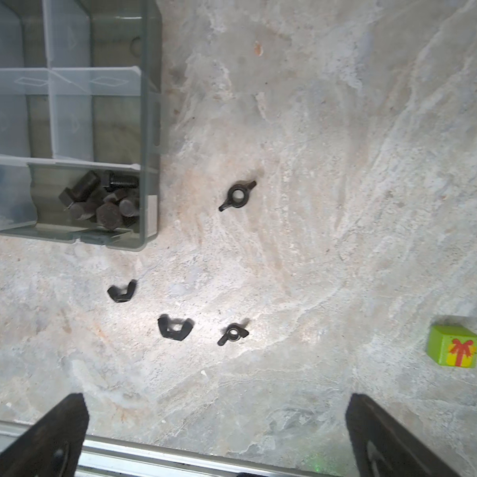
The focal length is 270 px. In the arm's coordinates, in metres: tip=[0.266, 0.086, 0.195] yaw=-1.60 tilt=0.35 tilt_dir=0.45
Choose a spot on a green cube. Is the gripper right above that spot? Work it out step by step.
Green cube: at (454, 343)
Going straight down, the gripper lands at: (250, 273)
Gap right in the picture ≈ 0.185 m
Gap up in the picture ≈ -0.047 m
Picture right, in the arm's axes = (cos(yaw), sin(yaw)) = (cos(-1.60), sin(-1.60)) = (-0.029, -1.000)
Picture up, in the arm's axes = (-sin(yaw), cos(yaw)) = (1.000, -0.029)
Move = gap right × picture right + gap up × picture up = 0.185 × (-0.029, -1.000) + (-0.047) × (1.000, -0.029) = (-0.052, -0.184) m
Target = tip + move = (0.266, 0.086) + (-0.052, -0.184) = (0.214, -0.098) m
Distance to move = √((-0.052)² + (-0.184)²) = 0.191 m
Lined up (within 0.02 m)? 0.191 ≥ 0.02, so no
